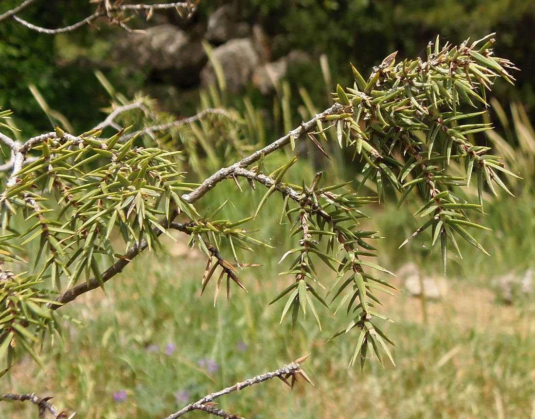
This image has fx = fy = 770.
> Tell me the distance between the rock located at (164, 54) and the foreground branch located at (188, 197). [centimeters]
344.5 cm.
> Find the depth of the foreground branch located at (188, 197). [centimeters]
45.4 cm.
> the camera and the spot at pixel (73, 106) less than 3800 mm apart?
Yes.
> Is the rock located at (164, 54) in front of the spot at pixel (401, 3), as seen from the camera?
No.
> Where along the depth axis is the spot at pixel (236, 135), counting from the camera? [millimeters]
861 mm.
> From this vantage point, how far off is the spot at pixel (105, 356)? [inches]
41.2 in.
